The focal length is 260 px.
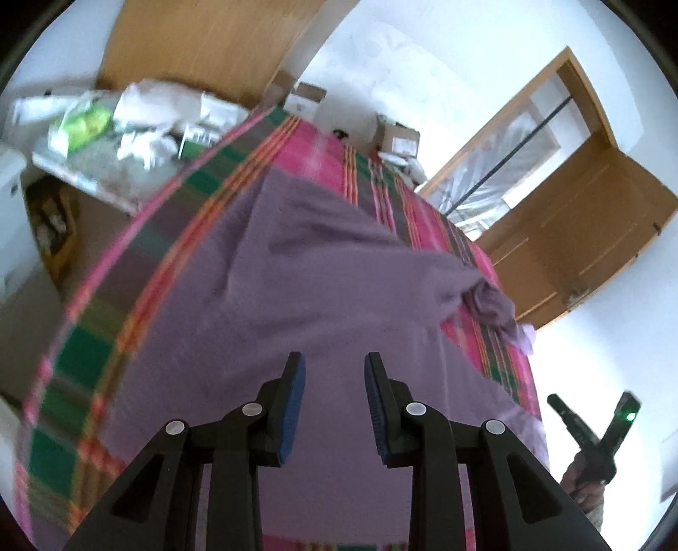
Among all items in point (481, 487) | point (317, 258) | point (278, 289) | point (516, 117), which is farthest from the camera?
point (516, 117)

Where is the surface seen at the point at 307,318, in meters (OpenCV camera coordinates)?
(-0.024, 0.022, 0.203)

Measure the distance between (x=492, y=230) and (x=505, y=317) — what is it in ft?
6.015

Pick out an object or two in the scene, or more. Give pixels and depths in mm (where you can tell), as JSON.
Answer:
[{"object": "wooden door", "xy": [593, 237]}, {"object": "purple garment", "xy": [297, 276], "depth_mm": 215}]

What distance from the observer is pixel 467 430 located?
7.1cm

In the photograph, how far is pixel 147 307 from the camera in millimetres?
142

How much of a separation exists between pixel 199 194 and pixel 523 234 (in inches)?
79.08

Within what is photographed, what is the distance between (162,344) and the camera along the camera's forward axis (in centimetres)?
13.6

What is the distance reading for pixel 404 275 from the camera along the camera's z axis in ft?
0.946

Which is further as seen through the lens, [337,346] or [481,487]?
[337,346]

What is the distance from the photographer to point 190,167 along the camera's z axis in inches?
8.90

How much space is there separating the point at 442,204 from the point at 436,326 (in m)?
1.825

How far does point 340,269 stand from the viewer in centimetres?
24.0

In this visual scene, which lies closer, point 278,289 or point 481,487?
point 481,487

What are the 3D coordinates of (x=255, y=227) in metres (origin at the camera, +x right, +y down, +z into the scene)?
(-0.071, -0.054, 0.212)

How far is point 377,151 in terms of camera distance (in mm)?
1170

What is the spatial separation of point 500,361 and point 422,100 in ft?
4.302

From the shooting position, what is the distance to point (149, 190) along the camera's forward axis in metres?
0.320
